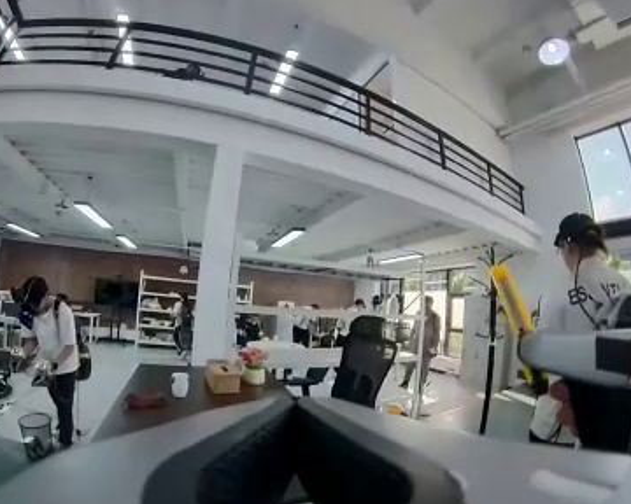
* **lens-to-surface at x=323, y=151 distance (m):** 2.1
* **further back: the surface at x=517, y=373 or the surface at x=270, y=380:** surface at x=517, y=373
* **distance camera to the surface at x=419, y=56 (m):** 3.5
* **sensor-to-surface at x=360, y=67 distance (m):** 4.1
